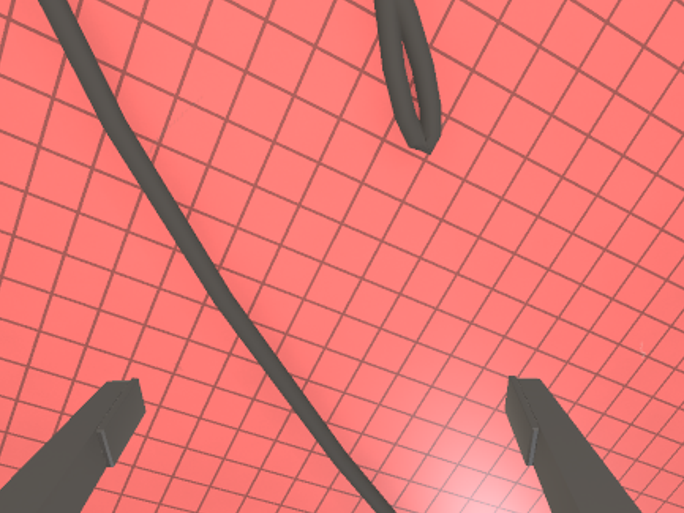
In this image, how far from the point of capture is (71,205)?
0.156 metres

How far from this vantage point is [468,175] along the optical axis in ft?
0.531

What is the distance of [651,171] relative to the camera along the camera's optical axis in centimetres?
16.6

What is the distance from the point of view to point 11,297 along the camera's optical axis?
16.6 centimetres

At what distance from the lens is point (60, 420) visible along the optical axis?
7.33 inches

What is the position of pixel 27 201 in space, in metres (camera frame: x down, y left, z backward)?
(-0.018, 0.099, -0.154)

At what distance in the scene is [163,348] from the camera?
178mm

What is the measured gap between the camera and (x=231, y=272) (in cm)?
16.9

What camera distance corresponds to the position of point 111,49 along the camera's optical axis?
14.0cm

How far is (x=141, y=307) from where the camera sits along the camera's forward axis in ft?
0.561
